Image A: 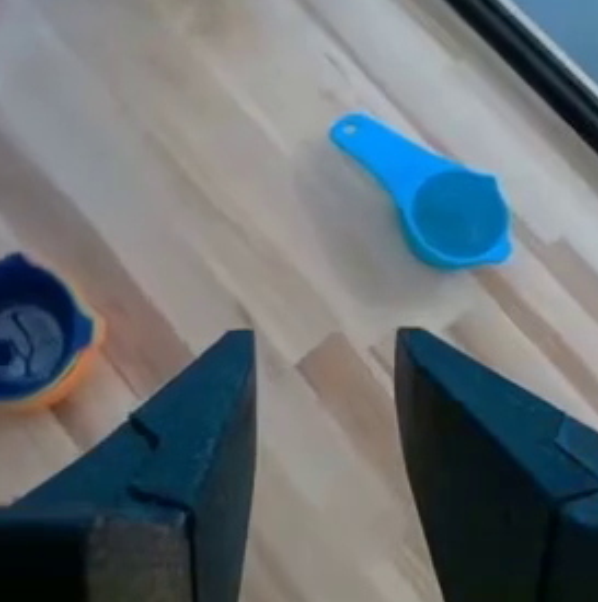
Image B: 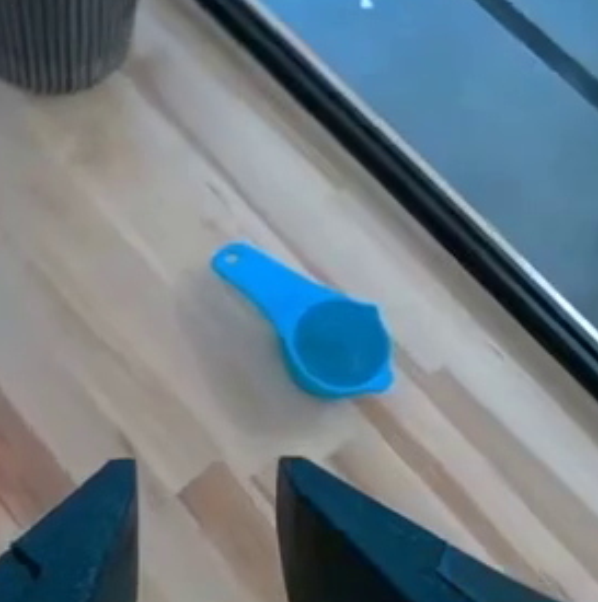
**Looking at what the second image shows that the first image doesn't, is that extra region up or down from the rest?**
up

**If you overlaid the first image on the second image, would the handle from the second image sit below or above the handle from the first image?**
below

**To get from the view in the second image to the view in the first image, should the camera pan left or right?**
left

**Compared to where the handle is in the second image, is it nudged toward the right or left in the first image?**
right

